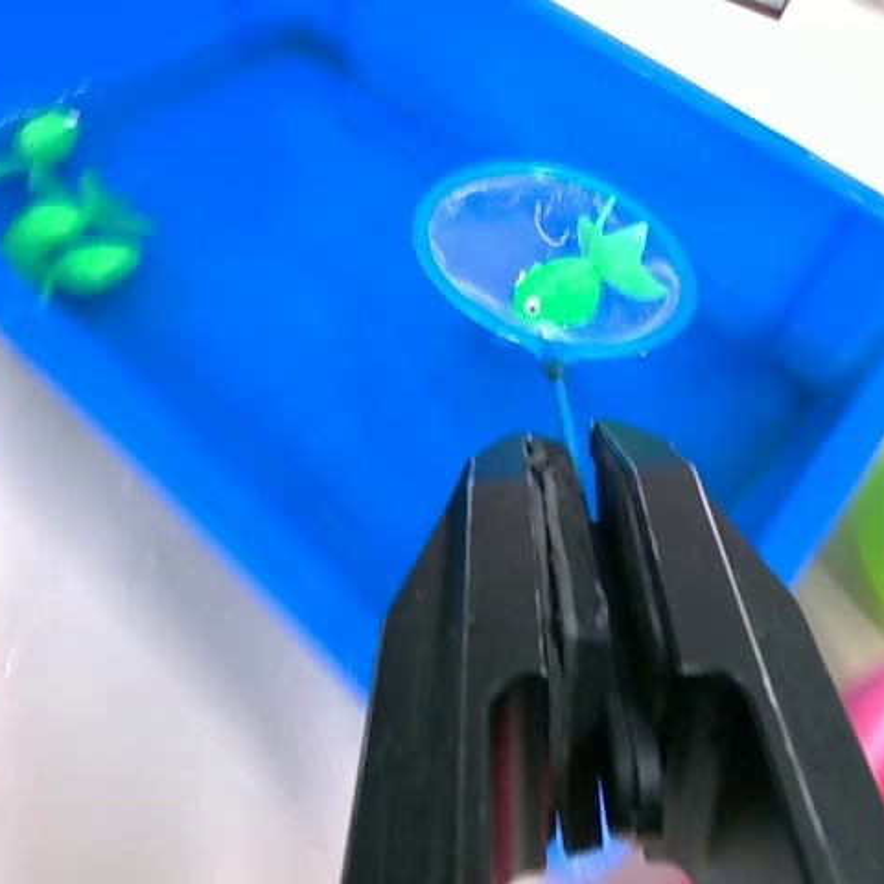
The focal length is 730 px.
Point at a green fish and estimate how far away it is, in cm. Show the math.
Pixel: (89, 267)
Edges: (90, 244), (92, 299)
Apparent span = √((92 − 90)² + (299 − 244)²) = 55 px
Actual span ≈ 1.6 cm
Depth = focal length × actual span / apparent span = 730 × 1.6 / 55 = 21.2 cm
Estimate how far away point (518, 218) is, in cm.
21.0
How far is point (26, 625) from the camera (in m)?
0.178
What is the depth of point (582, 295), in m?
0.192
